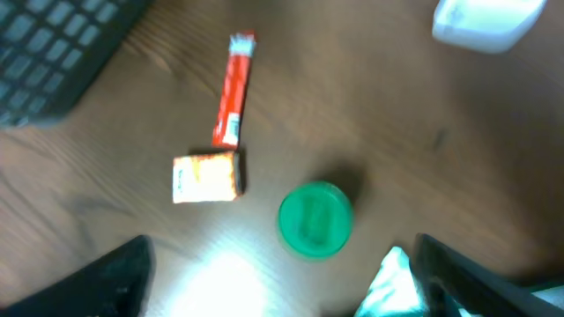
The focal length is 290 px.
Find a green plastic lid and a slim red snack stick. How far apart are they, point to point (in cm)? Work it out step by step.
Green plastic lid: pixel (315, 208), depth ≈ 25.0 cm
Slim red snack stick: pixel (241, 47), depth ≈ 36.9 cm
Difference across the image ≈ 20.4 cm
Depth difference = 36.9 - 25.0 = 11.9 cm
Distance = √(difference across the image² + depth difference²) = √(20.4² + 11.9²) = 23.6 cm
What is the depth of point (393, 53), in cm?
35.1
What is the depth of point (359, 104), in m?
0.345
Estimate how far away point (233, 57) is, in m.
0.368
